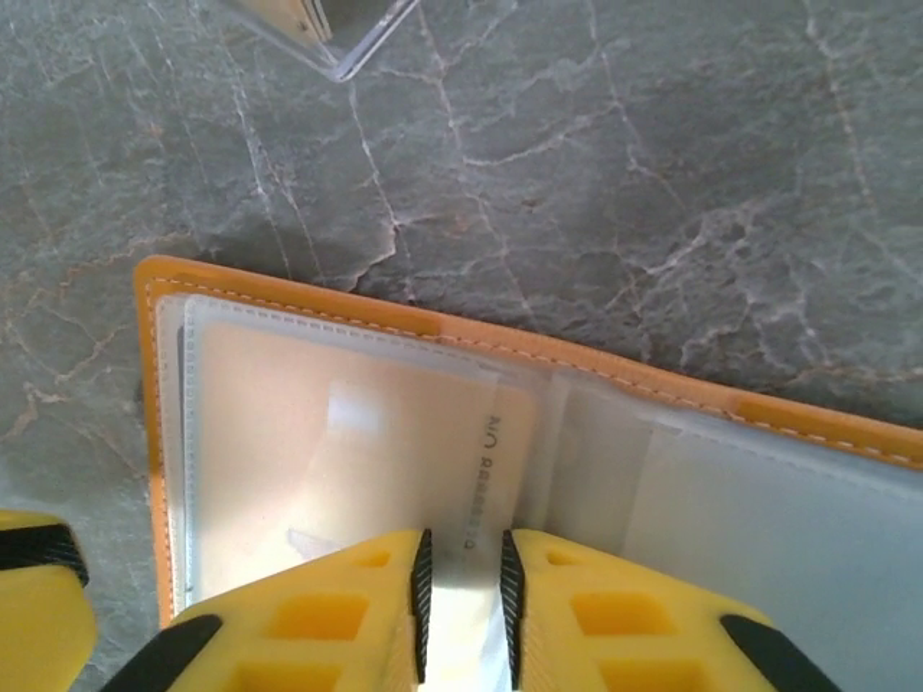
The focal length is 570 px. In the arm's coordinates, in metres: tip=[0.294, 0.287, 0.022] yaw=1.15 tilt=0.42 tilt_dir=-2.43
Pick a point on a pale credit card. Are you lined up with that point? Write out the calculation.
Pale credit card: pixel (345, 447)
Where the gripper would land: (469, 553)
Error right in the picture ~ -0.022 m
Error up in the picture ~ 0.017 m
Picture right, in the arm's axes = (cos(yaw), sin(yaw)) = (cos(1.15), sin(1.15)) = (0.408, 0.913)
Picture up, in the arm's axes = (-sin(yaw), cos(yaw)) = (-0.913, 0.408)
Move = error right * picture right + error up * picture up = -0.022 * (0.408, 0.913) + 0.017 * (-0.913, 0.408) = (-0.024, -0.013) m
Goal = tip + move = (0.294, 0.287) + (-0.024, -0.013) = (0.270, 0.274) m
Length of the move = sqrt((-0.024)**2 + (-0.013)**2) = 0.027 m
Lined up (within 0.02 m)? 0.027 >= 0.02, so no
